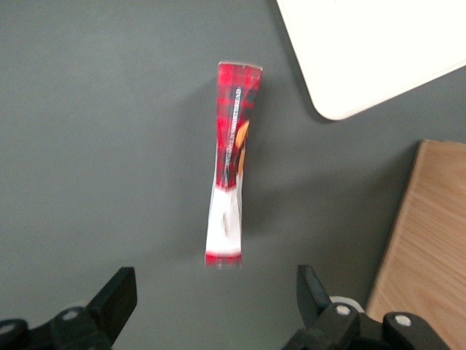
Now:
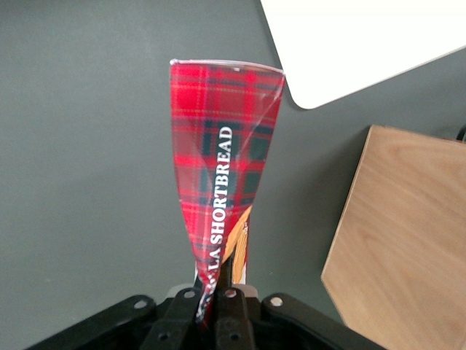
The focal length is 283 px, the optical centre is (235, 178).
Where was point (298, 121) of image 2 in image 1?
[321, 138]
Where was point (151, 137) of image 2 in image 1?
[117, 169]
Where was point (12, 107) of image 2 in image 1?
out of view
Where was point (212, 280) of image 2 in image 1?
moved
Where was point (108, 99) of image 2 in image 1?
[54, 119]
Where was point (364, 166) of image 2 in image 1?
[417, 198]
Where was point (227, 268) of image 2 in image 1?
on the gripper
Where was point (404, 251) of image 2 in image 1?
out of view
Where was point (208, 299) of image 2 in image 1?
on the gripper
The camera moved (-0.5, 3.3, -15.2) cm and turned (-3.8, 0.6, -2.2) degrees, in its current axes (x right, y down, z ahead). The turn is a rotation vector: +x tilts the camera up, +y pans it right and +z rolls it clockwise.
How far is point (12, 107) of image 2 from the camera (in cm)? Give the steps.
Same point in image 1: out of view, so can't triangulate
Depth by eye ≈ 49.2 cm
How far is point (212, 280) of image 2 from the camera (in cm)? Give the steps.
Same point in image 1: it moved, so can't triangulate
Depth by eye ≈ 11.1 cm
